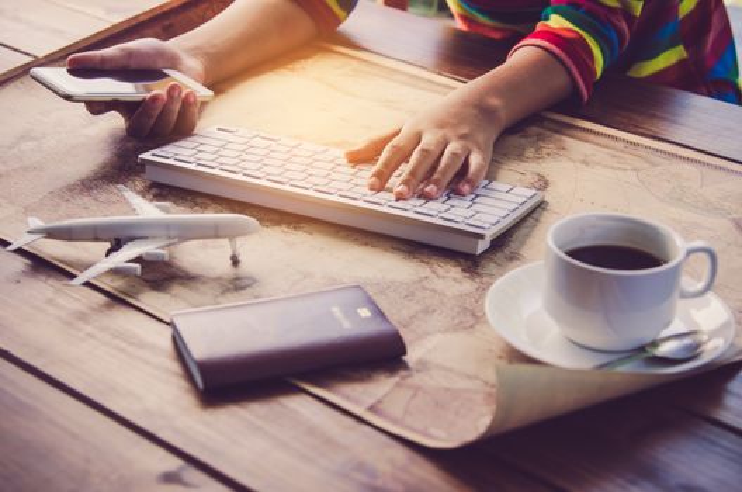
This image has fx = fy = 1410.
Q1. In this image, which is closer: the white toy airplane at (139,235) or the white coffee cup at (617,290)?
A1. white coffee cup

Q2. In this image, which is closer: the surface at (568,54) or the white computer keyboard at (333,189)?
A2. white computer keyboard at (333,189)

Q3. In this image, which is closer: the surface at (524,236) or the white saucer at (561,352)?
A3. white saucer at (561,352)

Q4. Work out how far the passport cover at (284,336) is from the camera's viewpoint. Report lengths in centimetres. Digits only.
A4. 78.7

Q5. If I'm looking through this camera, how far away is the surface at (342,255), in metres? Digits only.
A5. 0.894

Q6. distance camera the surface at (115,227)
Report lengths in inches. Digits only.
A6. 34.6

